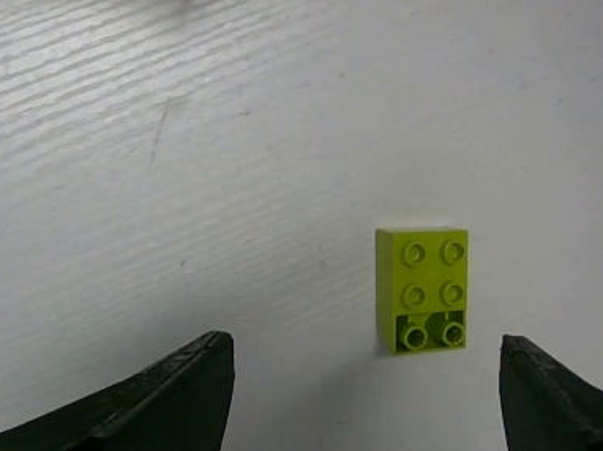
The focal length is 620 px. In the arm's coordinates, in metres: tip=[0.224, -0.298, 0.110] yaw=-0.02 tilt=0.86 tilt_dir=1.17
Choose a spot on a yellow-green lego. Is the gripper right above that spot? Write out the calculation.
Yellow-green lego: at (420, 260)
Where the gripper would land: (275, 299)
Gap right in the image ≈ 0.050 m
Gap up in the image ≈ 0.014 m
Image right, in the arm's axes = (cos(yaw), sin(yaw)) = (cos(-0.02), sin(-0.02)) = (1.000, -0.020)
Image up, in the arm's axes = (-sin(yaw), cos(yaw)) = (0.020, 1.000)
Move = gap right × image right + gap up × image up = 0.050 × (1.000, -0.020) + 0.014 × (0.020, 1.000) = (0.050, 0.013) m
Target = tip + move = (0.224, -0.298) + (0.050, 0.013) = (0.274, -0.285) m
Length of the move = √(0.050² + 0.013²) = 0.052 m
Lined up (within 0.02 m)? 0.052 ≥ 0.02, so no
